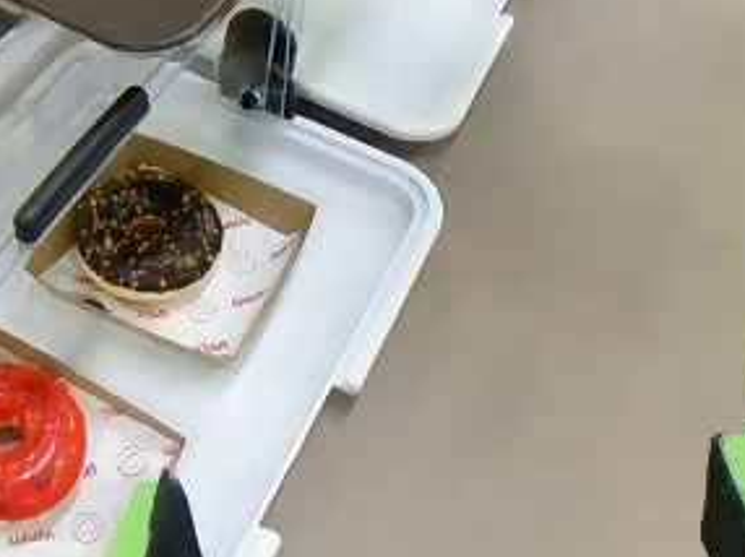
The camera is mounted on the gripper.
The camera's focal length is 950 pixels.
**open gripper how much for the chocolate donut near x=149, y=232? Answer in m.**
About 0.091 m, judging by the image.

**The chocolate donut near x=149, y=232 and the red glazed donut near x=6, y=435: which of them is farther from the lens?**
The more distant is the chocolate donut.

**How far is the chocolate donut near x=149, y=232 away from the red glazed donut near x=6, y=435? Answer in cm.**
Best guess: 15.4 cm.

